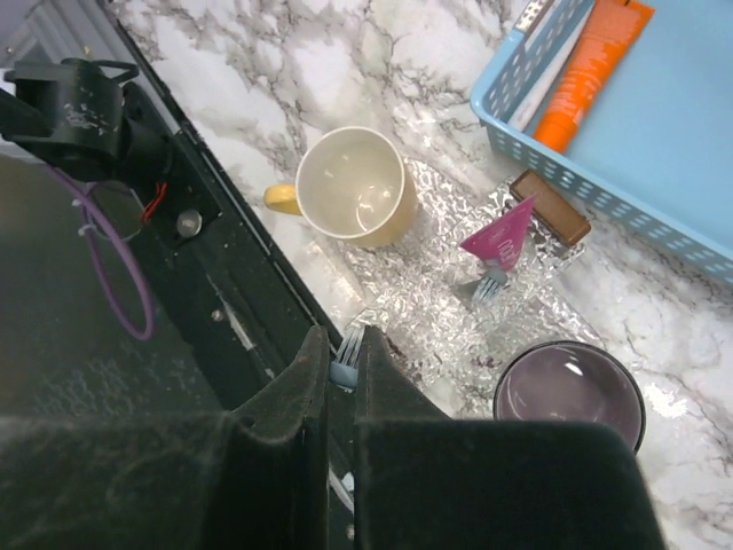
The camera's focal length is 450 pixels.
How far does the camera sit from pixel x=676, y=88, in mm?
355 mm

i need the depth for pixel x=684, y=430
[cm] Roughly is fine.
34 cm

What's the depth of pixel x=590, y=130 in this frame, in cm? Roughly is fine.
37 cm

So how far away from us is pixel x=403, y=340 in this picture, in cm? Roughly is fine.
40 cm

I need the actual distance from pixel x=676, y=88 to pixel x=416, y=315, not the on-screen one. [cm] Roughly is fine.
28 cm

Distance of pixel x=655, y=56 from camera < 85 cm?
yep

